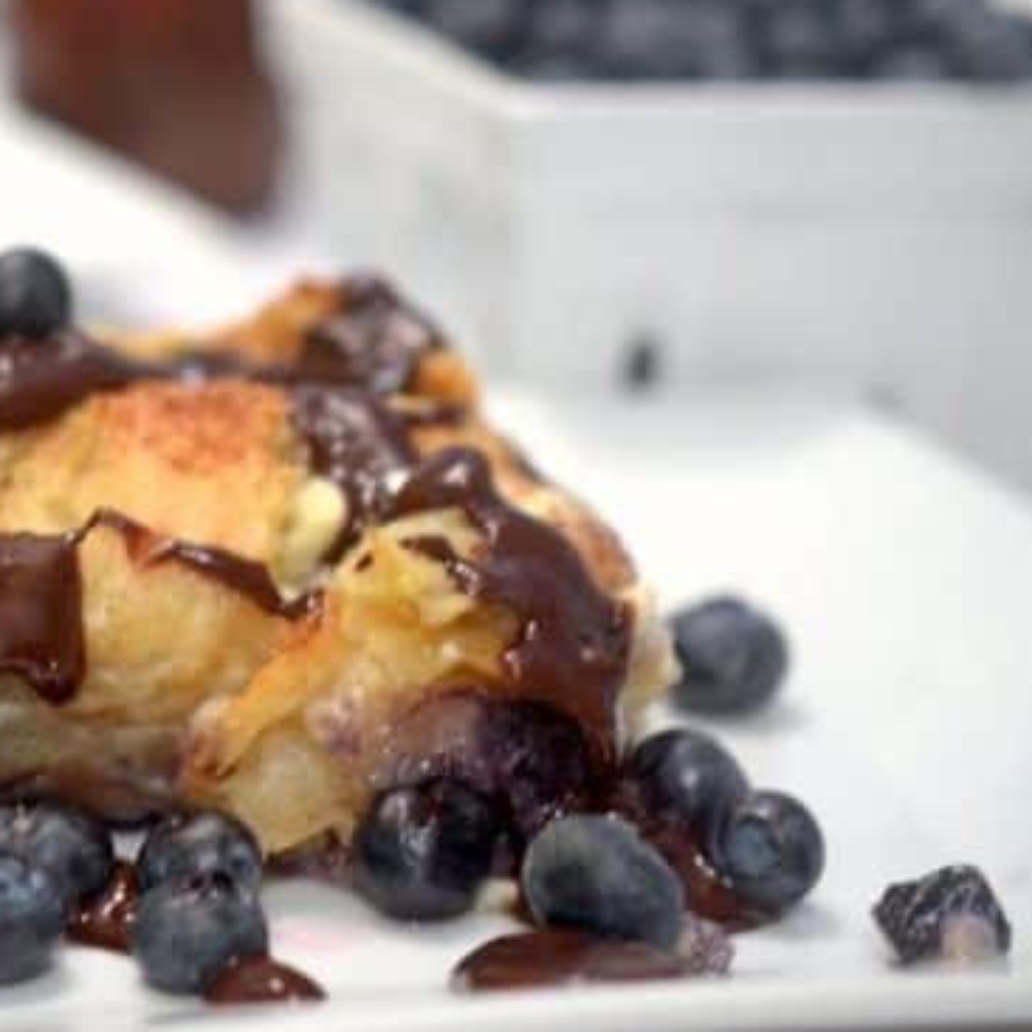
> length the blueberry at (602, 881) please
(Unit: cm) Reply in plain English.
The estimate for the length of the blueberry at (602, 881) is 1.5 cm.
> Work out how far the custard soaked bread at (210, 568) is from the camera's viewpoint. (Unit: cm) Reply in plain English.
From the lens, the custard soaked bread at (210, 568) is about 37.1 cm away.
